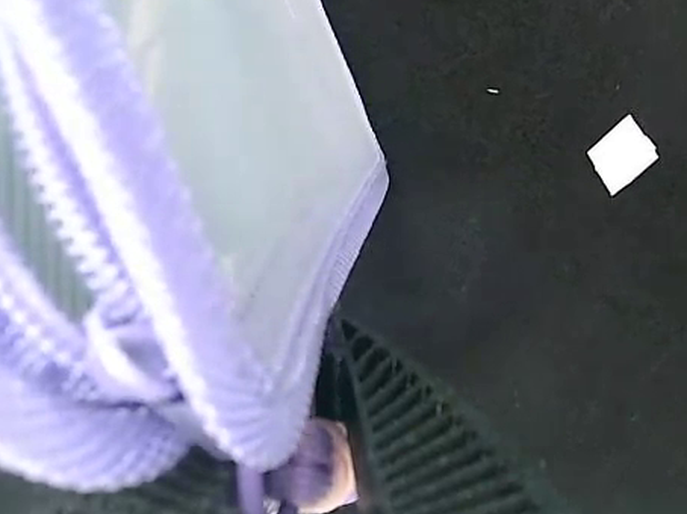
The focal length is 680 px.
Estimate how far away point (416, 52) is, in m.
0.258
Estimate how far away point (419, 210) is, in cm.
27.0
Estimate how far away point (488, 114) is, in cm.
26.5
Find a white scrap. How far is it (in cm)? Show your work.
Location: (621, 154)
Opposite edges: (598, 175), (646, 133)
Apparent span = √((646 − 598)² + (175 − 133)²) = 64 px
Physical span ≈ 2.5 cm
Depth = focal length × physical span / apparent span = 680 × 2.5 / 64 = 26.6 cm
